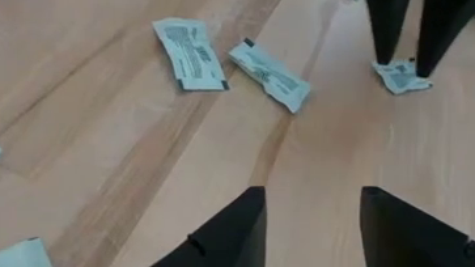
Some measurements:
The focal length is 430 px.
Question: How far in the gripper's pointing direction does the sachet seen at <402, 76> lie beyond the fingertips?
Answer: 25.9 centimetres

Question: Which way must you shift to be aligned with the sachet seen at <402, 76>: left or right?
Answer: right

